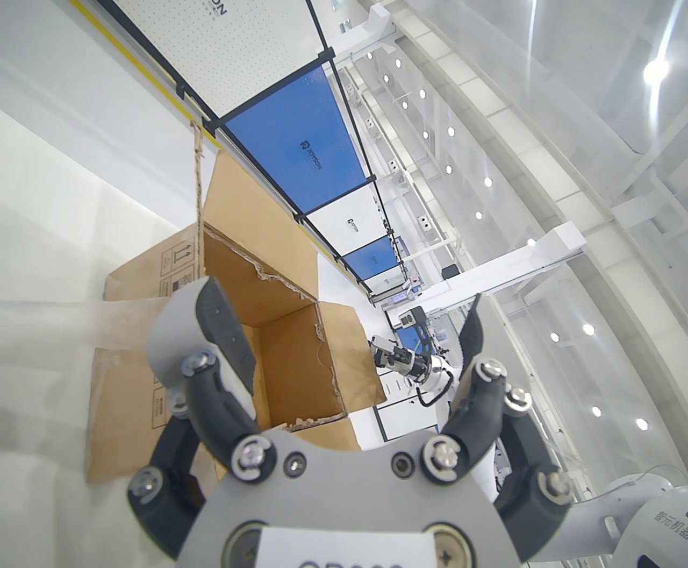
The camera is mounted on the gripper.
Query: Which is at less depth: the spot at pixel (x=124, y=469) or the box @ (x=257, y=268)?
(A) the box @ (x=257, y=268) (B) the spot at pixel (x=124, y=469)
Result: B
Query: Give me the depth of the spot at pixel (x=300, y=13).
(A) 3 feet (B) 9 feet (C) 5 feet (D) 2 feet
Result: C
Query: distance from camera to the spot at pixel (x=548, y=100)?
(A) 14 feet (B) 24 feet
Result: A
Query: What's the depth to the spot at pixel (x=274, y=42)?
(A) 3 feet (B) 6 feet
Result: B
